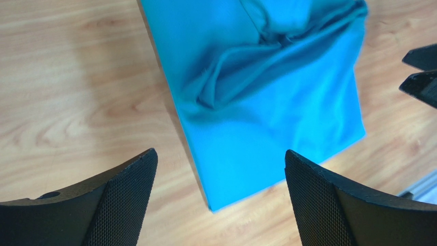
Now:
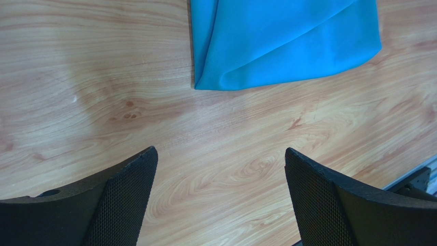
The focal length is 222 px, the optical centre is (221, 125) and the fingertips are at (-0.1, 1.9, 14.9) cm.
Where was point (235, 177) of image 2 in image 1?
[214, 241]
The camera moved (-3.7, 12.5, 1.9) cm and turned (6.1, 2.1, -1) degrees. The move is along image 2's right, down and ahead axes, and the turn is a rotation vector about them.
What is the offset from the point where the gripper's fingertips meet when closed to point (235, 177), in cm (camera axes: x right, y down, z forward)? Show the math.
Match in image 1: (214, 241)
Lens distortion: small
Corrected for the turn = (214, 241) rotated by (-6.1, -2.1, 1) degrees = (203, 273)
Disparity in y = 273 - 177 = 96 px
Pixels from centre = 273 - 125 = 148 px
Depth = (focal length * move down - pixels from centre * move ahead) / disparity = (222 * 12.5 - 148 * 1.9) / 96 = (2775 - 281.2) / 96 = 2493.8 / 96 = 26.0 cm
Right of the camera = (x - centre x) * depth / focal length = (235 - 221) * 26.0 / 222 = 1.6 cm
Down from the camera = (y - centre y) * depth / focal length = (177 - 125) * 26.0 / 222 = 6.1 cm
From the fingertips = (right, down, depth) - fingertips = (1.6, 6.1, 26.0) - (-0.1, 1.9, 14.9) = (1.7, 4.2, 11.1) cm
Between the fingers? no
